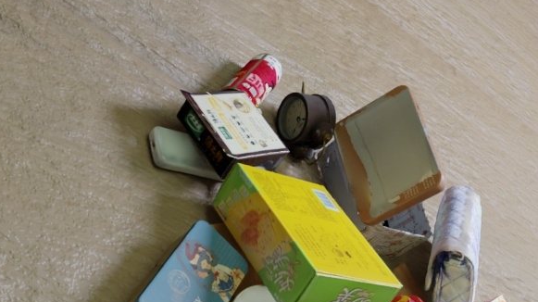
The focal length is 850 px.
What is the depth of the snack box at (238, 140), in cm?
109.3
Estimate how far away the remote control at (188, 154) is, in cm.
109.5
